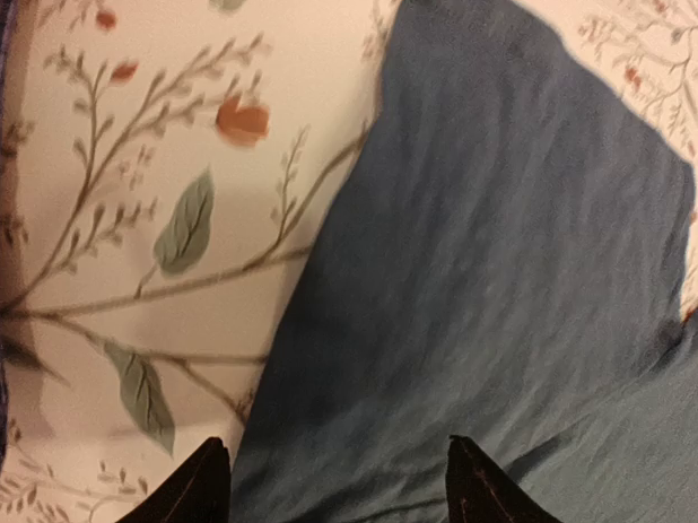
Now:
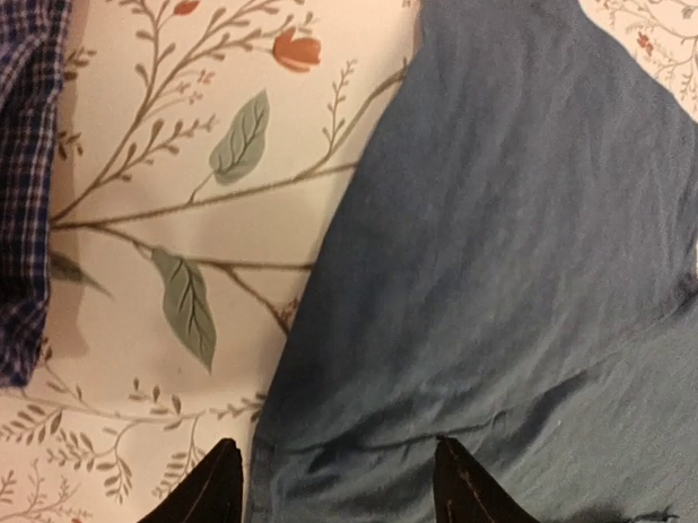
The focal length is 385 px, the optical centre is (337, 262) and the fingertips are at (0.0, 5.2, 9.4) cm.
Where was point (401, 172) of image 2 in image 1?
[358, 256]
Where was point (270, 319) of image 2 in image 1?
[226, 411]
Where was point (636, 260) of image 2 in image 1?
[615, 317]
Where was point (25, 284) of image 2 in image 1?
out of view
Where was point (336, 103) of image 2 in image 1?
[286, 180]
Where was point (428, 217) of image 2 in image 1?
[388, 304]
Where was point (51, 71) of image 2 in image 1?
out of view
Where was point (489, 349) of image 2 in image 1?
[454, 428]
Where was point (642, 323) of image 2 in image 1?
[619, 381]
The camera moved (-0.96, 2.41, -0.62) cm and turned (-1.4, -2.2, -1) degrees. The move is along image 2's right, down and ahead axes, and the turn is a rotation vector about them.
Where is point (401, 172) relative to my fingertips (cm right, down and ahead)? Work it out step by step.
Match in image 1: (358, 256)
Lens distortion: small
Corrected for the turn = (358, 256) rotated by (1.4, 2.2, 1) degrees = (373, 247)
Parallax in y = 247 - 172 = 75 px
Pixels from centre = 247 - 262 = -15 px
Depth = (focal length · move down - pixels from centre · move ahead) / parallax = (385 · 2.41 - (-15) · (-0.62)) / 75 = (927.85 - 9.3) / 75 = 918.55 / 75 = 12.2 cm
Right of the camera = (x - centre x) · depth / focal length = (401 - 337) · 12.2 / 385 = 2.0 cm
Down from the camera = (y - centre y) · depth / focal length = (172 - 262) · 12.2 / 385 = -2.9 cm
From the fingertips = (right, down, depth) - fingertips = (2.0, -2.9, 12.2) - (0.0, 5.2, 9.4) = (2.0, -8.1, 2.8) cm
Would the fingertips close on that exact spot? no
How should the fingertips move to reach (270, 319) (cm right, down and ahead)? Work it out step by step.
Match in image 1: (226, 411)
Lens distortion: too large to triangulate
Depth ≈ 11.6 cm
Right of the camera = (x - centre x) · depth / focal length = (270 - 337) · 11.6 / 385 = -2.0 cm
Down from the camera = (y - centre y) · depth / focal length = (319 - 262) · 11.6 / 385 = 1.7 cm
From the fingertips = (right, down, depth) - fingertips = (-2.0, 1.7, 11.6) - (0.0, 5.2, 9.4) = (-2.0, -3.5, 2.2) cm
Would the fingertips close on that exact spot? no
